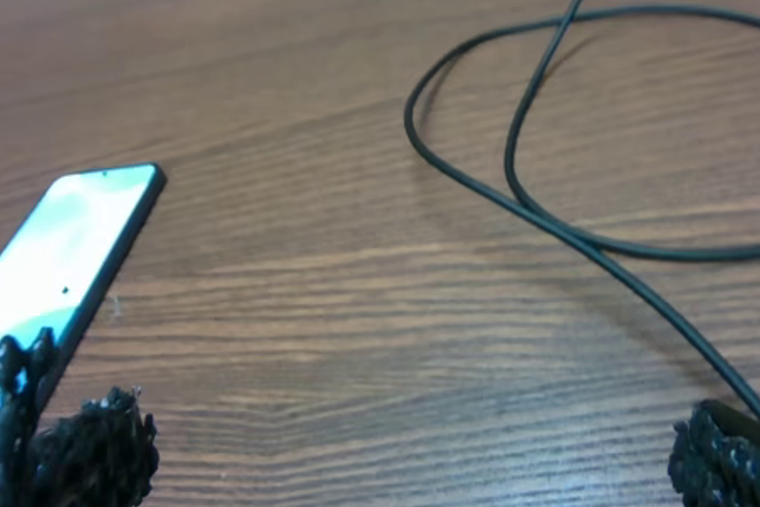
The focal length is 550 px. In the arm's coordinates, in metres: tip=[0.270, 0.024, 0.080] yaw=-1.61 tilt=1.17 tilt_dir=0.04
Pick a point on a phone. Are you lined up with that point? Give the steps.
Phone: pixel (44, 286)
Where the gripper would land, going straight down: below the image
Gap right in the image ≈ -0.210 m
Gap up in the image ≈ 0.117 m
Image right, in the arm's axes = (cos(yaw), sin(yaw)) = (cos(-1.61), sin(-1.61)) = (-0.039, -0.999)
Image up, in the arm's axes = (-sin(yaw), cos(yaw)) = (0.999, -0.039)
Move = gap right * image right + gap up * image up = -0.210 * (-0.039, -0.999) + 0.117 * (0.999, -0.039) = (0.125, 0.205) m
Target = tip + move = (0.270, 0.024) + (0.125, 0.205) = (0.395, 0.229) m
Distance to move = sqrt(0.125^2 + 0.205^2) = 0.240 m
Lined up (within 0.02 m)? 0.240 >= 0.02, so no
